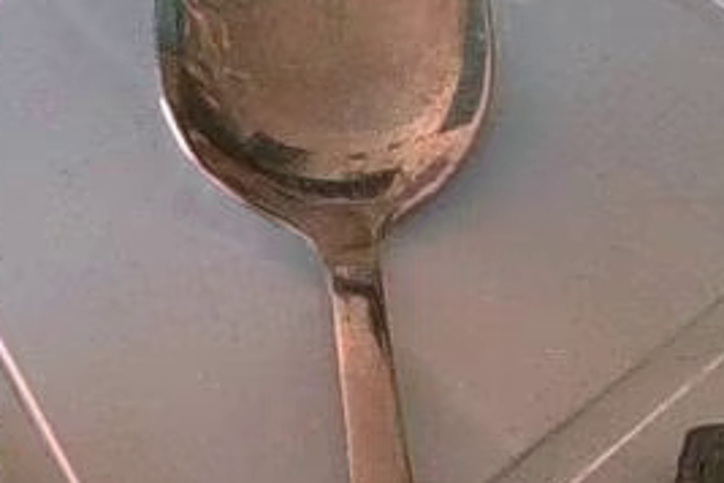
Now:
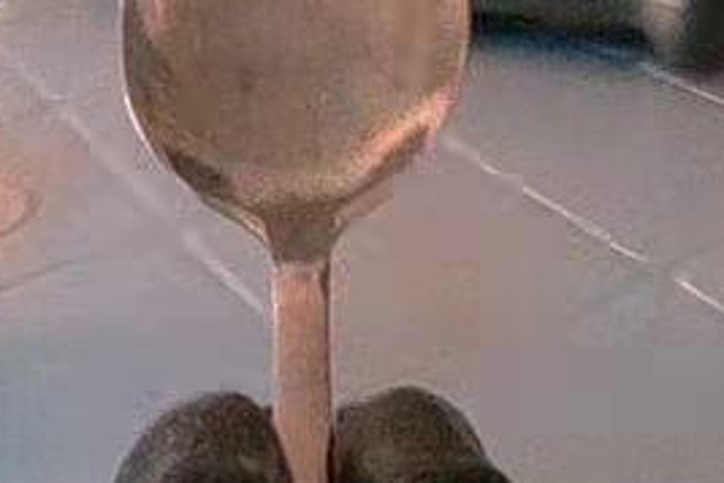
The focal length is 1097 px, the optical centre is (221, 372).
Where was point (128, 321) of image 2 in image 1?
out of view
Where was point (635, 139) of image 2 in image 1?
out of view
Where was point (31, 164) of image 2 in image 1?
out of view
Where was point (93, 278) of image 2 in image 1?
out of view
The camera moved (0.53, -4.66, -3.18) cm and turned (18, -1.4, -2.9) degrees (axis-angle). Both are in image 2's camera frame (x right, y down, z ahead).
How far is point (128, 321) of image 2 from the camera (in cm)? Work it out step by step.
In image 1: out of view, so can't triangulate
Depth ≈ 28.6 cm
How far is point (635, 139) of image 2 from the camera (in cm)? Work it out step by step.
In image 1: out of view, so can't triangulate
Depth ≈ 36.7 cm
